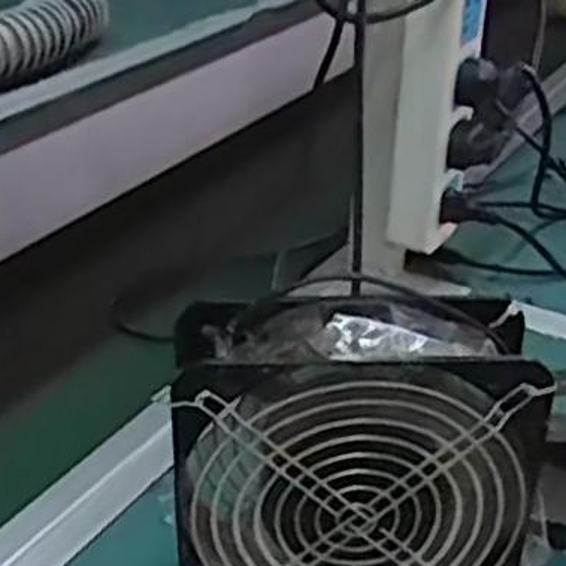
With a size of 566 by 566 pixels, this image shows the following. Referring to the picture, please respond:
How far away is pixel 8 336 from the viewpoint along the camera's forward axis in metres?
0.786

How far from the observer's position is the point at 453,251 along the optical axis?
0.747m

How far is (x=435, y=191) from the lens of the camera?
0.682 meters

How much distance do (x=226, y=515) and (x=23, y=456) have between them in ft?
1.069

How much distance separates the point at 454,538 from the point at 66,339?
44.6cm

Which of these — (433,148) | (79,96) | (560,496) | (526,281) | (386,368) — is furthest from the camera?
(79,96)

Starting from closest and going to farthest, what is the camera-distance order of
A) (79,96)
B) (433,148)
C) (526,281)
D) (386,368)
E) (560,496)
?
(386,368) < (560,496) < (433,148) < (526,281) < (79,96)

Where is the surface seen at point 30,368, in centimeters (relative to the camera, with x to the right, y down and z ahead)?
(-19.8, 6.7, 79.2)

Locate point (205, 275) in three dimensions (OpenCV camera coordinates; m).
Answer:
(-0.059, -0.005, 0.778)

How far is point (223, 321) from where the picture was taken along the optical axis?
1.385 feet

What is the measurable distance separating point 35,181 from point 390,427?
45.5cm

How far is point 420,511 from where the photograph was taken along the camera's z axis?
41.1cm

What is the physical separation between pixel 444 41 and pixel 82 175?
0.957 feet

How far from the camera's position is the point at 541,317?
69.5 centimetres

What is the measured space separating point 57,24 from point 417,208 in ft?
2.091

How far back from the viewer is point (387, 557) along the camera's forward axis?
1.382ft

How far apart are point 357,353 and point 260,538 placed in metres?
0.096

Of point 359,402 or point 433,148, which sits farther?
point 433,148

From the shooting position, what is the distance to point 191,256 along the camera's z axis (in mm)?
776

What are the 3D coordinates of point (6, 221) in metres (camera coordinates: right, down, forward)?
(-0.207, -0.045, 0.767)

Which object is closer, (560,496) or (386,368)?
(386,368)

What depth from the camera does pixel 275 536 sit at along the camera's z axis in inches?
16.46

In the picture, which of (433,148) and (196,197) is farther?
(196,197)
